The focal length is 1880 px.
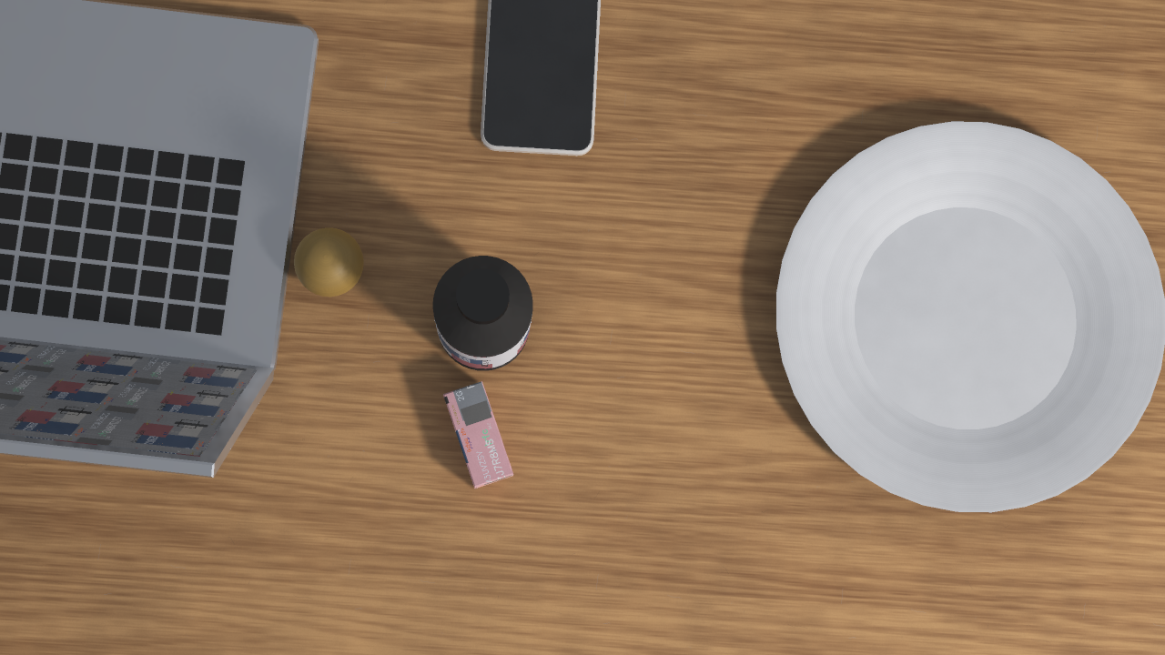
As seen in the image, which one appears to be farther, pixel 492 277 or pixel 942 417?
pixel 942 417

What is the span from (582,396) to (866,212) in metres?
0.216

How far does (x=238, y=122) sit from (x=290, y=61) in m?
0.051

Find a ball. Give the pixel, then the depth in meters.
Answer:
(329,262), 1.147 meters

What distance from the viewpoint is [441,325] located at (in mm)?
1089

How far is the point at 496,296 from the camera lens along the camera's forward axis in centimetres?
105.5

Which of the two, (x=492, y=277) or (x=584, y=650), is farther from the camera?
(x=584, y=650)

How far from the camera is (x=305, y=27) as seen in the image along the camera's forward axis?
3.921 feet

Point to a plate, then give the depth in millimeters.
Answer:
[970, 317], 1201 millimeters

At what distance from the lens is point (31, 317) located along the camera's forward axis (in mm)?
1164

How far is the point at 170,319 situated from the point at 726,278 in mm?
350

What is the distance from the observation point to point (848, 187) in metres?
1.195

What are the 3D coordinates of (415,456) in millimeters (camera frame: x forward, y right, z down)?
(1178, -104, 81)

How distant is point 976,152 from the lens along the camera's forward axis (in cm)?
120.4

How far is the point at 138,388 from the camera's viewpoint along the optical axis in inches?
42.73

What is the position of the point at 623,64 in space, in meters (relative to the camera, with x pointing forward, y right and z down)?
(1.215, 0.026, -0.170)

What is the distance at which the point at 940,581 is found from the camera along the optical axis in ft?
3.885

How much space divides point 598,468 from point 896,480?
186mm
